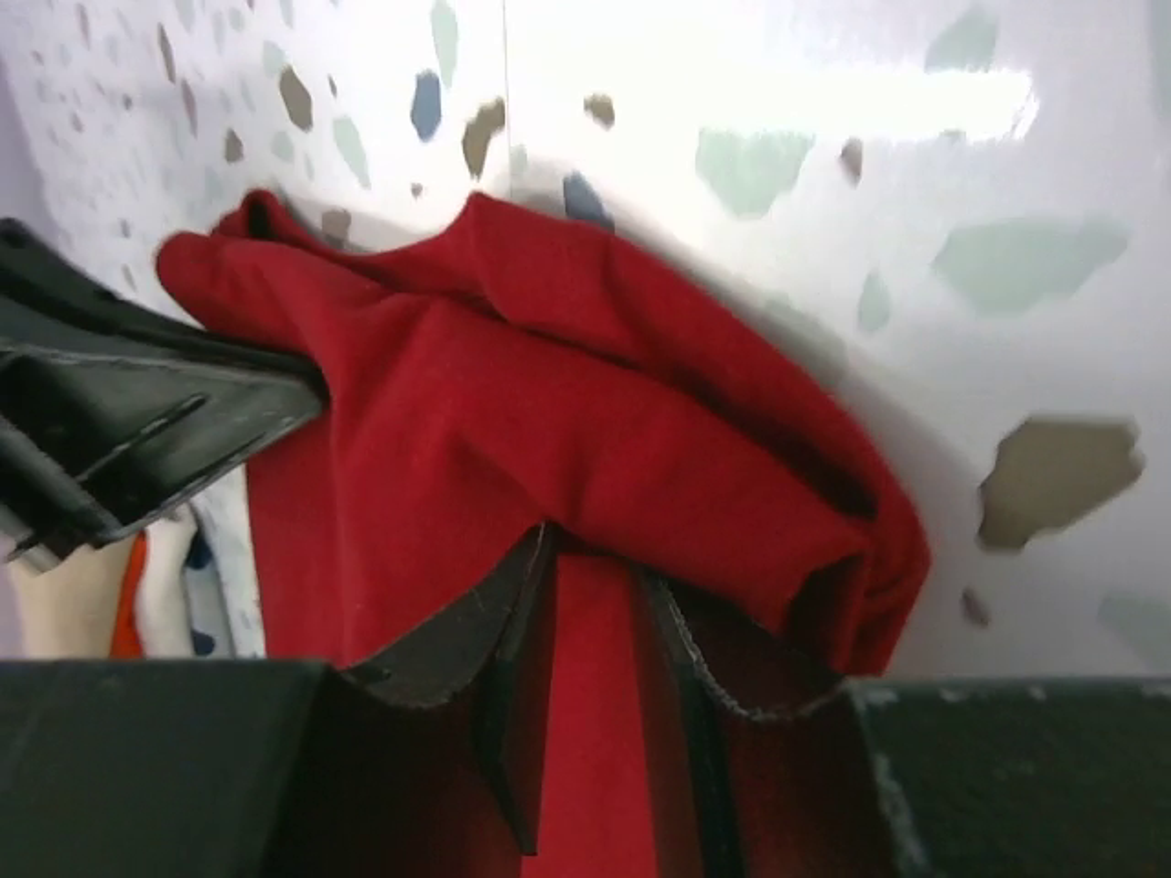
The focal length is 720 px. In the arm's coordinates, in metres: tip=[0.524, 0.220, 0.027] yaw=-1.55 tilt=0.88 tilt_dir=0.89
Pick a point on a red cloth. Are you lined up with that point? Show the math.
Red cloth: pixel (522, 366)
Going straight down, the gripper lands at: (593, 536)
Gap right in the image ≈ -0.008 m
Gap up in the image ≈ 0.036 m
Image right, in the arm's axes = (cos(yaw), sin(yaw)) = (cos(-1.55), sin(-1.55)) = (0.021, -1.000)
Image up, in the arm's axes = (-sin(yaw), cos(yaw)) = (1.000, 0.021)
Move = gap right · image right + gap up · image up = -0.008 · (0.021, -1.000) + 0.036 · (1.000, 0.021) = (0.036, 0.009) m
New position = tip + move = (0.524, 0.220) + (0.036, 0.009) = (0.560, 0.229) m
Length of the move = √(0.036² + 0.009²) = 0.037 m
Lined up (within 0.02 m)? 0.037 ≥ 0.02, so no
